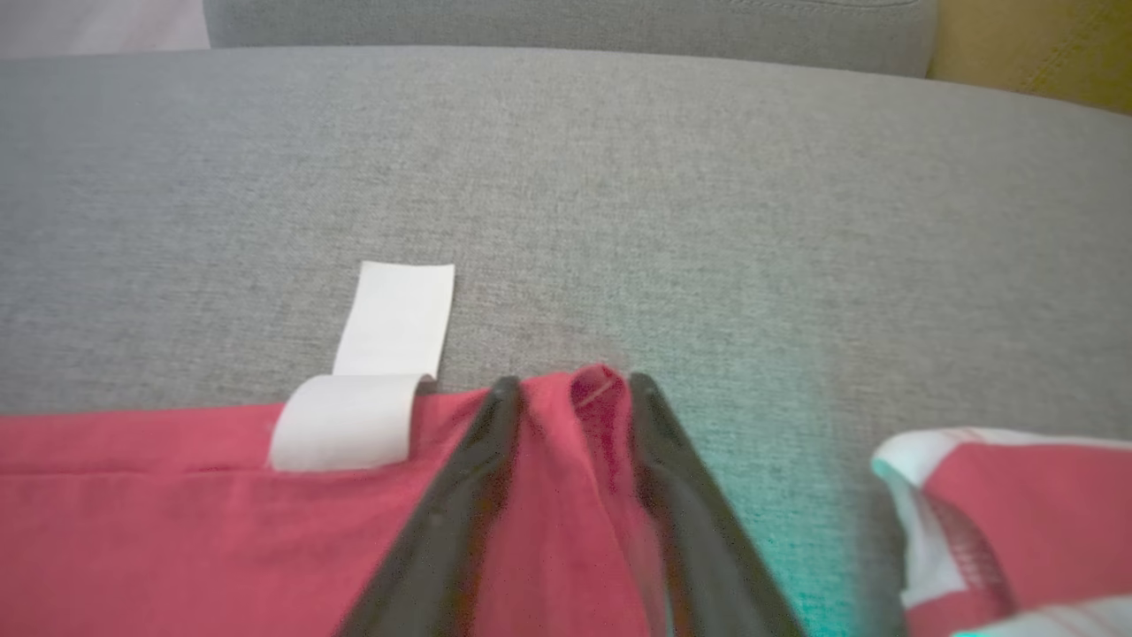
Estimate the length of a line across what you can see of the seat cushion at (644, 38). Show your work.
Physical size ~ 52.0 cm
Opposite edges: (210, 38), (933, 38)
Apparent size = 933 - 210 = 723 px
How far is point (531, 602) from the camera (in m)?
0.084
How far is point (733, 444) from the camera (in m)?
0.102
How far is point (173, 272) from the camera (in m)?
0.119
